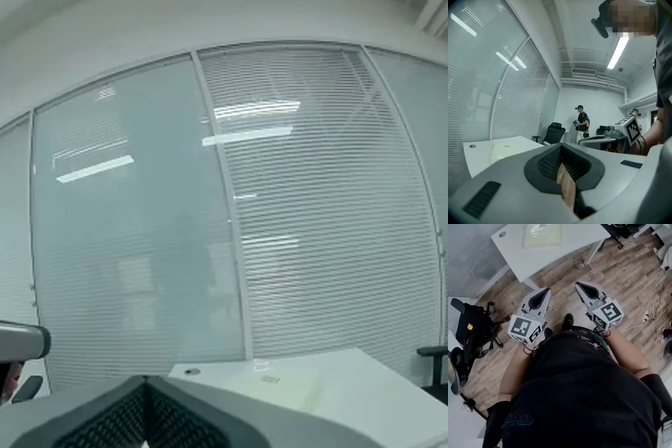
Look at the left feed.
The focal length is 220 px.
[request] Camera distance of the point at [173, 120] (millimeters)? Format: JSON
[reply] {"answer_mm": 1037}
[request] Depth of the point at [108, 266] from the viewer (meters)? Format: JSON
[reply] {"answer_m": 0.883}
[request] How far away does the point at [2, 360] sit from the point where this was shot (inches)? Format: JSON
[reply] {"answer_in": 3.1}
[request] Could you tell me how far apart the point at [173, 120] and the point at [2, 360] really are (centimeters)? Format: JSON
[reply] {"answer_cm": 112.8}
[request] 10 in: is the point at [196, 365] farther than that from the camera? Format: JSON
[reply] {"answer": true}
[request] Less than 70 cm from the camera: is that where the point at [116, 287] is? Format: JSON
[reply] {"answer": false}
